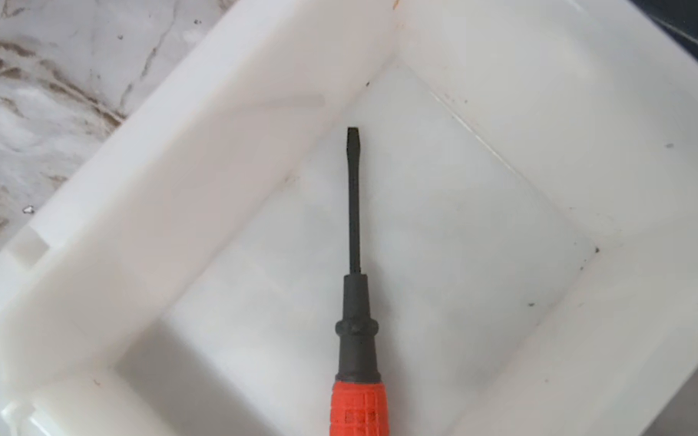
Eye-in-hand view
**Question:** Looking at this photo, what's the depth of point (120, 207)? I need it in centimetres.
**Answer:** approx. 11.2 centimetres

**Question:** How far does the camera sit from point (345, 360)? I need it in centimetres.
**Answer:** approx. 16.4 centimetres

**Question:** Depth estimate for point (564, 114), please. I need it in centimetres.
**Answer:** approx. 14.5 centimetres

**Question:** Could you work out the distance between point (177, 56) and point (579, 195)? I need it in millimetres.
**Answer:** approx. 150 millimetres

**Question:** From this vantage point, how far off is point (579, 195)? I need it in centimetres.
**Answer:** approx. 16.8 centimetres

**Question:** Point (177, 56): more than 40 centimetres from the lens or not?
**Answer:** no

